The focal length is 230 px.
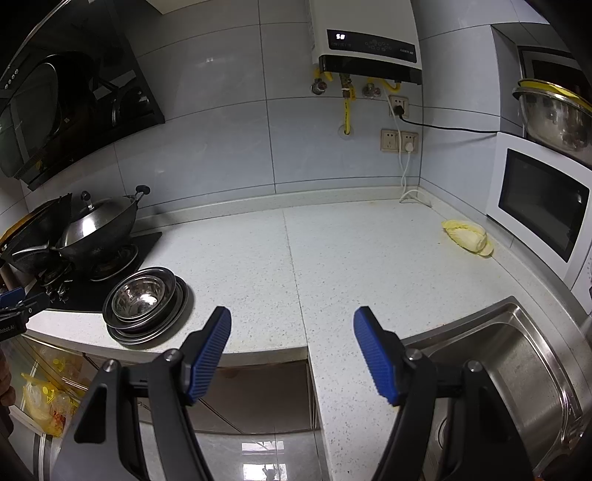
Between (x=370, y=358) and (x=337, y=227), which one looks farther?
(x=337, y=227)

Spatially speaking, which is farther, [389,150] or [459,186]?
[389,150]

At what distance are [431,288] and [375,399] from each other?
263 mm

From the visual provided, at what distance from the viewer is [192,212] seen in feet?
2.51

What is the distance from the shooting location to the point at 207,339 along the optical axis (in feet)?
0.28

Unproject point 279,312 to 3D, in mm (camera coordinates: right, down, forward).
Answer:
(-22, 108, 386)

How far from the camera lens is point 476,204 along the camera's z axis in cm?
52.8

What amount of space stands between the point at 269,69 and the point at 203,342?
0.79 m

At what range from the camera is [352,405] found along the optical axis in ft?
0.77

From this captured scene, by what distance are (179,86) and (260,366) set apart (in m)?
0.83

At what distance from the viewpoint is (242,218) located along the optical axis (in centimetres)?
74.7

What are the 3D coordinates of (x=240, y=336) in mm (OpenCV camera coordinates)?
(-85, 140, 344)

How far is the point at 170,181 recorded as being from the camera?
708 millimetres

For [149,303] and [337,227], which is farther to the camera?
[337,227]

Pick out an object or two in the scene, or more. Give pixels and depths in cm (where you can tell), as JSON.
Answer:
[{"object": "steel sink", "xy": [518, 362]}, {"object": "microwave", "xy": [539, 206]}, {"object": "speckled white worktop", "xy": [333, 259], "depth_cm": 51.5}, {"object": "wall-hung water heater", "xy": [366, 37]}]

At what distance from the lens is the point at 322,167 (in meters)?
0.77

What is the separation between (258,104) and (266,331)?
66.8 centimetres

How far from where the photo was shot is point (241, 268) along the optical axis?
19.98 inches
